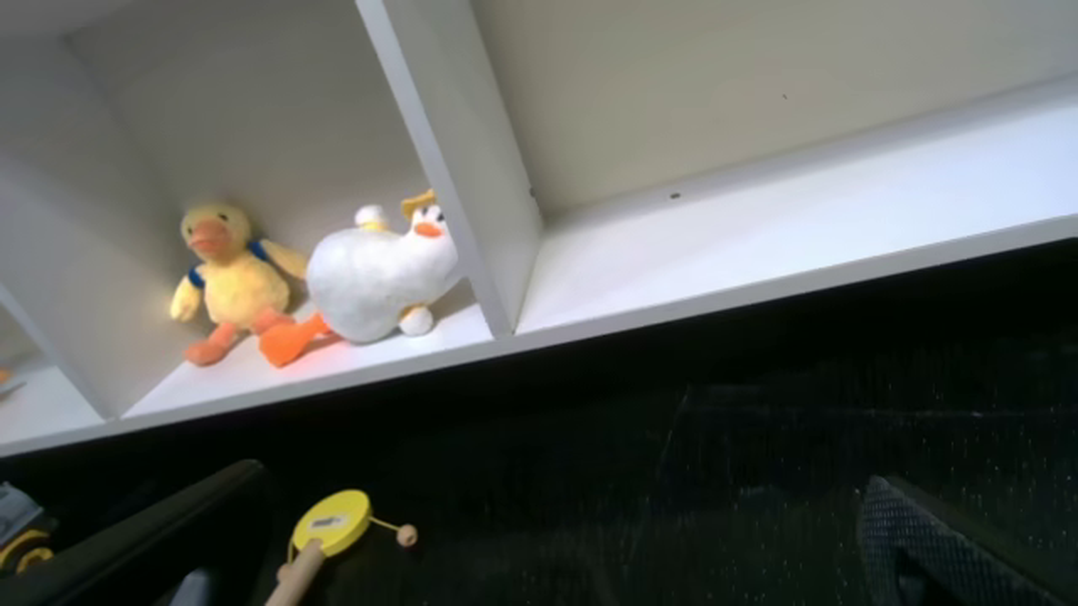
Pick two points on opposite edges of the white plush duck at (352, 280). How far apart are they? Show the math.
Actual size ~ 7.4 cm
Endpoints: (340, 230), (368, 340)
Size in pixels = sqrt((368 - 340)**2 + (340 - 230)**2) = 114 px
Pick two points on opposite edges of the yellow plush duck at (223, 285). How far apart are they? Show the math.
Actual size ~ 8.7 cm
Endpoints: (183, 280), (288, 295)
Size in pixels = sqrt((288 - 183)**2 + (295 - 280)**2) = 106 px
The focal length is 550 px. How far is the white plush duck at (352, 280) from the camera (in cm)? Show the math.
Depth = focal length * actual size / size in pixels = 550 * 7.4 / 114 = 35.7 cm
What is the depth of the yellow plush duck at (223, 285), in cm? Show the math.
Depth = focal length * actual size / size in pixels = 550 * 8.7 / 106 = 45.1 cm
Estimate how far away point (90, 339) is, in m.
0.40
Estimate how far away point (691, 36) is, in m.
0.41
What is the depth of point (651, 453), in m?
0.33
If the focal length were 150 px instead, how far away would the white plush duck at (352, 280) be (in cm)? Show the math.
Depth = focal length * actual size / size in pixels = 150 * 7.4 / 114 = 9.7 cm
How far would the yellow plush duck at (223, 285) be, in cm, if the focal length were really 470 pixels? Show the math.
Depth = focal length * actual size / size in pixels = 470 * 8.7 / 106 = 38.6 cm
